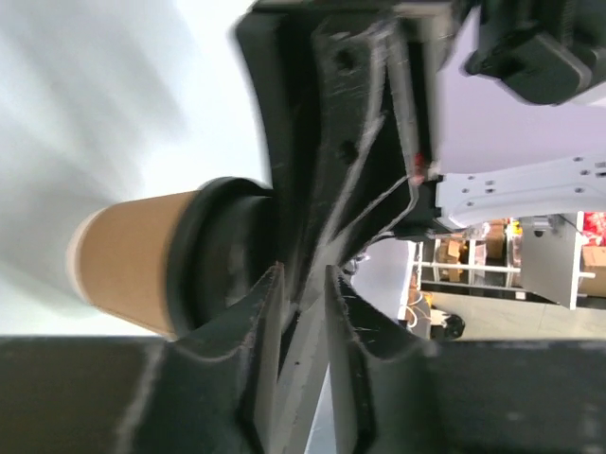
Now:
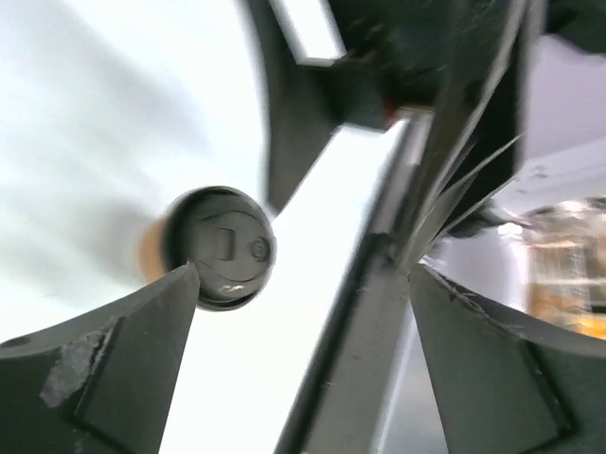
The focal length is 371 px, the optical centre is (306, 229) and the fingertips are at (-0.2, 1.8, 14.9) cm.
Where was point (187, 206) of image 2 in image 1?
[210, 210]
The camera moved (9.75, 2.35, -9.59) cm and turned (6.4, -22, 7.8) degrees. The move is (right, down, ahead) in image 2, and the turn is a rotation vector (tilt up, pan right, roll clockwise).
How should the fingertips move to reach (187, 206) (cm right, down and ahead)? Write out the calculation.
In image 1: (210, 210)
Lens distortion: small
Corrected for the turn = (210, 210) rotated by (-6.4, 22, -7.8) degrees = (356, 255)
Shift in x = 356 - 187 = 169 px
Pixels from centre = 356 - 306 = 50 px
Depth = (focal length × move right - pixels from centre × move ahead) / shift = (371 × 9.75 - 50 × (-9.59)) / 169 = (3617.25 - (-479.5)) / 169 = 4096.75 / 169 = 24.2 cm
Right of the camera = (x - centre x) × depth / focal length = (187 - 306) × 24.2 / 371 = -7.8 cm
Down from the camera = (y - centre y) × depth / focal length = (206 - 229) × 24.2 / 371 = -1.5 cm
Offset = (right, down, depth) - fingertips = (-7.8, -1.5, 24.2) - (-0.2, 1.8, 14.9) = (-7.6, -3.3, 9.3) cm
Between the fingers? no
